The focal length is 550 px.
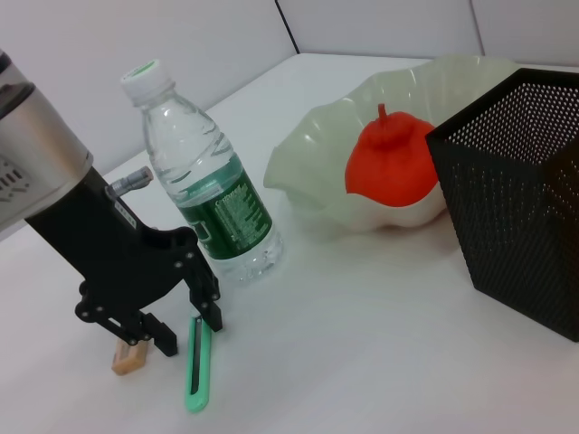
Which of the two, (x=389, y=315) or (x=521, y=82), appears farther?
(x=389, y=315)

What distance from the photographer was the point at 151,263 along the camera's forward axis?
0.340 metres

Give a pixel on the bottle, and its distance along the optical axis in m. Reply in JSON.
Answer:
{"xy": [211, 194], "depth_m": 0.394}

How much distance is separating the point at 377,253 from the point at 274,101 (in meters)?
0.419

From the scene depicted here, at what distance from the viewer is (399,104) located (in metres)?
0.512

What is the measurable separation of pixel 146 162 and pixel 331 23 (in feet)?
1.081

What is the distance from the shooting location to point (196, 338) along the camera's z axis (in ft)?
1.304

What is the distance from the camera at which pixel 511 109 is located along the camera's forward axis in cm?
30.1

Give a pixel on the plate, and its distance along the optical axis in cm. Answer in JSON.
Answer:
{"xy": [308, 173], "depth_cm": 48.4}

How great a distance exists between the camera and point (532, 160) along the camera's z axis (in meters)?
0.315

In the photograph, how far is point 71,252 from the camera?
12.57 inches

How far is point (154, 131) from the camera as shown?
38.2 centimetres

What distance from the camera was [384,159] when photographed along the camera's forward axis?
1.291 ft

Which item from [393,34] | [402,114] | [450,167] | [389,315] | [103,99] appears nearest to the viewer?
[450,167]

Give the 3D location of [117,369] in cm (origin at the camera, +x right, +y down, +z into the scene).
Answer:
(-13.2, 11.2, 40.8)

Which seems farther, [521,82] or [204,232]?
[204,232]

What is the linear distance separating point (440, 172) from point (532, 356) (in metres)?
0.105

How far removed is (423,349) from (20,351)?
376 mm

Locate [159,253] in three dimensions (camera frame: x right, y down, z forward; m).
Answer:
(-0.084, 0.022, 0.340)
